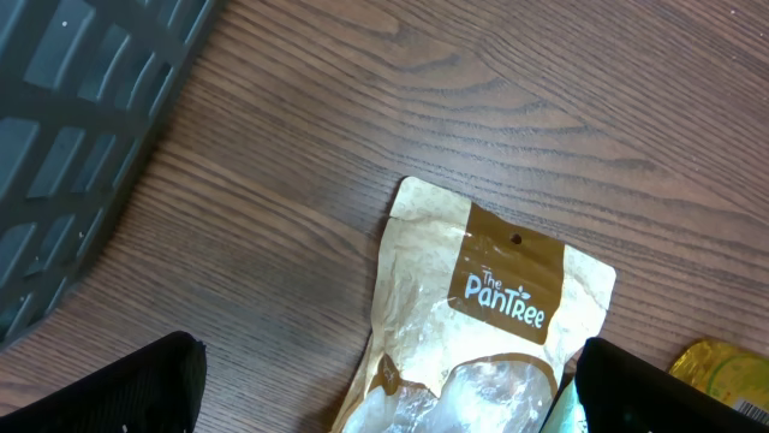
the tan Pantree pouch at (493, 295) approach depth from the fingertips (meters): 0.103
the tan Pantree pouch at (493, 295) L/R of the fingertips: right
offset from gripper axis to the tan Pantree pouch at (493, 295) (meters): right 0.060 and down 0.060
